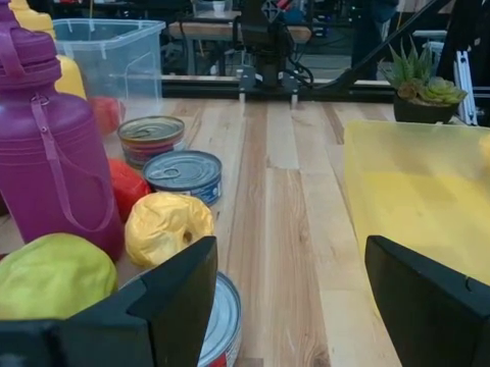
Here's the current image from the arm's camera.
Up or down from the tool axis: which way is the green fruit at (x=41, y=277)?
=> down
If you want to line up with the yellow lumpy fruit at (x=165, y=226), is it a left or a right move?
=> left
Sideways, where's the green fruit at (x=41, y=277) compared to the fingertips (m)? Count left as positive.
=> 0.133
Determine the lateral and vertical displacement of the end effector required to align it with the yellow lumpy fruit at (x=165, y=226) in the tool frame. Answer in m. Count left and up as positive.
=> 0.085, -0.055
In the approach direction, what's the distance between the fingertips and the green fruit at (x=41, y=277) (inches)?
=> 2.1
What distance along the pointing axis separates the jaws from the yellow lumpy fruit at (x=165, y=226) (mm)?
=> 120
